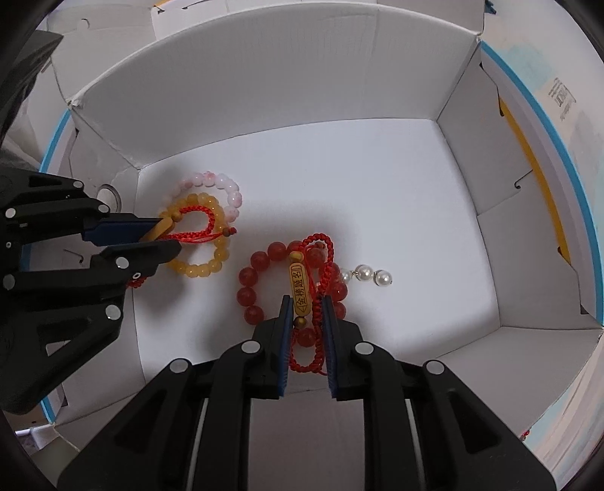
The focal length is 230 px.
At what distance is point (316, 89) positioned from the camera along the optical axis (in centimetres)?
15.7

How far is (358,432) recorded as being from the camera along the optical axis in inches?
3.26

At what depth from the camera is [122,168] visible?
0.164 m

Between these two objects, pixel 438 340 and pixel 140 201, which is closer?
pixel 438 340

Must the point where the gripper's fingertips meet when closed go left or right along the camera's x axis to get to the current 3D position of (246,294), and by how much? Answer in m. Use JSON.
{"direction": "left", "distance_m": 0.043}

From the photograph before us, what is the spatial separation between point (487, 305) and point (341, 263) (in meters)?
0.141

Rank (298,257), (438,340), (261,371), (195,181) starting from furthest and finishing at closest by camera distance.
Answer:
(195,181) → (438,340) → (298,257) → (261,371)

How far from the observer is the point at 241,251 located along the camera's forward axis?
0.556ft

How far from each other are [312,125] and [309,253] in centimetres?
12.6

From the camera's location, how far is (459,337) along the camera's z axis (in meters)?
0.151

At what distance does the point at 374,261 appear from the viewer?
0.167 m

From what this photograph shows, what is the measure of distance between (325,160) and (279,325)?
145mm

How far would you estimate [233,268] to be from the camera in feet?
0.546

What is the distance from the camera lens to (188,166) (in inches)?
7.44

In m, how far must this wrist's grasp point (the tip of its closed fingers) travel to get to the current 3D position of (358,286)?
0.049

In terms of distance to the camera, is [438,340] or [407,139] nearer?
[438,340]

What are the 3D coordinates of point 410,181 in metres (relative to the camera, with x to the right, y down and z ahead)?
(0.089, -0.055, 0.182)

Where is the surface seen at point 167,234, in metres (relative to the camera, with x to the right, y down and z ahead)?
(-0.092, -0.007, 0.131)

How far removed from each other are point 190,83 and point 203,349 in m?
0.201

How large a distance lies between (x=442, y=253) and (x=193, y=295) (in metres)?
0.202

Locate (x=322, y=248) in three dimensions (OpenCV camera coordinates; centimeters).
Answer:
(0.9, 0.2, 15.2)

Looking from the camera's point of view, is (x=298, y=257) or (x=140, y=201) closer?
(x=298, y=257)

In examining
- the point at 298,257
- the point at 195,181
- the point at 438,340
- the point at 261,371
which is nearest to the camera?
the point at 261,371

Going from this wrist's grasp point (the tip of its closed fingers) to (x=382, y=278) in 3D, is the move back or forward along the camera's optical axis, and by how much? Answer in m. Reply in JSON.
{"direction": "forward", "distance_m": 0.032}

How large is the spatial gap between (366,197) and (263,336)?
0.136 metres

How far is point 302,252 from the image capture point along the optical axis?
0.454ft

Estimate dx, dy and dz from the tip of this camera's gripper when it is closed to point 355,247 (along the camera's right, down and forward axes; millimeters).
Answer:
(34, -35, 40)
